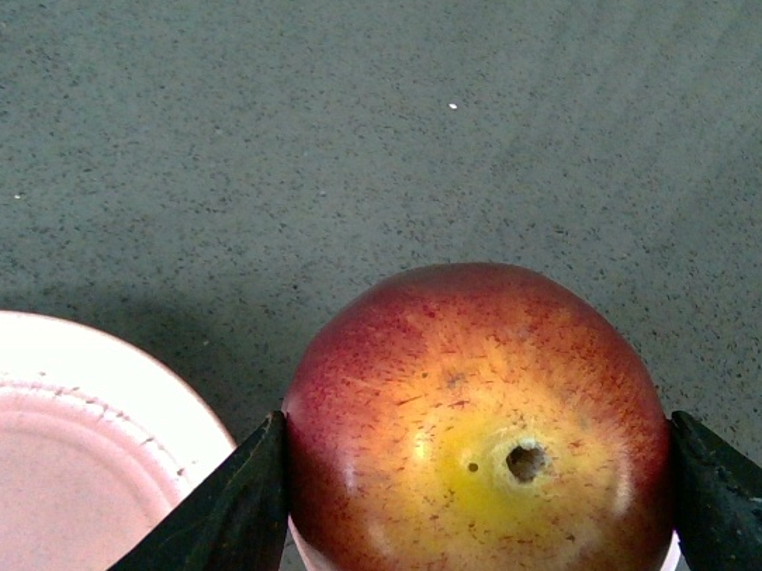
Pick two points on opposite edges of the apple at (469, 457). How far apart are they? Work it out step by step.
Real size ~ 6.1 cm
Opposite edges: (288, 467), (668, 447)
Apparent size = sqrt((668 - 288)**2 + (467 - 447)**2) = 381 px
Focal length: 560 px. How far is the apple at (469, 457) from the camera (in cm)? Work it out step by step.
Depth = focal length * real size / apparent size = 560 * 6.1 / 381 = 9.0 cm
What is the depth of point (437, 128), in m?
0.34
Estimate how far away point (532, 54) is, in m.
0.39
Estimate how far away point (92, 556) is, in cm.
19.2
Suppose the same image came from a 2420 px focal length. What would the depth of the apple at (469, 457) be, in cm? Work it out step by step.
Depth = focal length * real size / apparent size = 2420 * 6.1 / 381 = 38.7 cm
